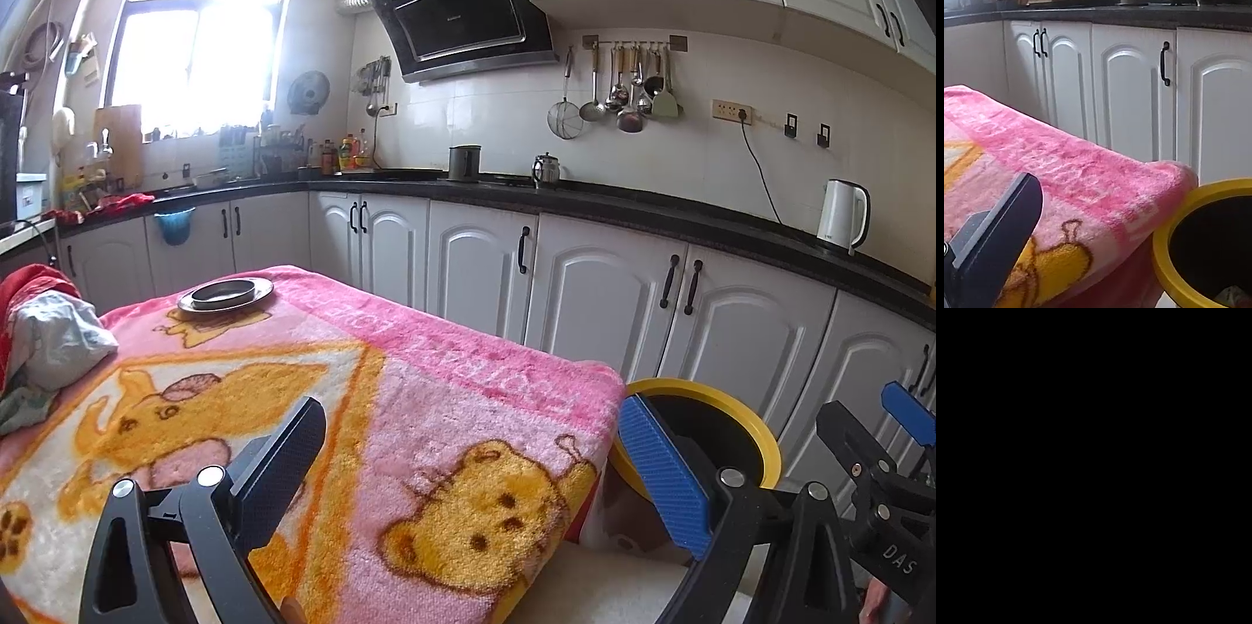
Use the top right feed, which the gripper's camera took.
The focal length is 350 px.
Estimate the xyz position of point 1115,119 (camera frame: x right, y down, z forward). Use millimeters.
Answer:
(63, -120, 1223)

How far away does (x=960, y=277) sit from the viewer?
82 millimetres

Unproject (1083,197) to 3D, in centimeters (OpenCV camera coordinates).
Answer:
(-1.8, 5.1, 40.3)

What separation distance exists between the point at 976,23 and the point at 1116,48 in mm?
999

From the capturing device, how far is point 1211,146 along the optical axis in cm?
91.4

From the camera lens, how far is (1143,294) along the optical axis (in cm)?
41.6

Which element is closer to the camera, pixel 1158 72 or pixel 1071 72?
pixel 1158 72

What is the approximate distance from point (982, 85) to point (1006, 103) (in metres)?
0.190

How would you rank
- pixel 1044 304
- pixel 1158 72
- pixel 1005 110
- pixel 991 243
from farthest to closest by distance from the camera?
pixel 1158 72 > pixel 1005 110 > pixel 1044 304 > pixel 991 243

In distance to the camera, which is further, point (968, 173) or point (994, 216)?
point (968, 173)

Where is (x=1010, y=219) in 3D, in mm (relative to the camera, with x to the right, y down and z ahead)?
(-28, 21, 105)

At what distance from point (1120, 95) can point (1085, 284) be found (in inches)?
35.15

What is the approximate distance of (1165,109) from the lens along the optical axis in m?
1.008

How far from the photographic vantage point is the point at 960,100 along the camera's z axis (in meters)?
0.813

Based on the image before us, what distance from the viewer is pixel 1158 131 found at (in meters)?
1.067

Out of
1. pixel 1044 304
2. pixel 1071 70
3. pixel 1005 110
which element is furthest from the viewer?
pixel 1071 70

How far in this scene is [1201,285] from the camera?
0.522 m

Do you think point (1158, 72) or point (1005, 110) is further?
point (1158, 72)

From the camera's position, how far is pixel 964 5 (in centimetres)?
202.7

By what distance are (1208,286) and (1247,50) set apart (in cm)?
53.8

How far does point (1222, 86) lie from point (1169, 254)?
569 mm

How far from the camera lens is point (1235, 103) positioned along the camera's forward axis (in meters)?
0.806

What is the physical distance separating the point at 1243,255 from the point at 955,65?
1.661m
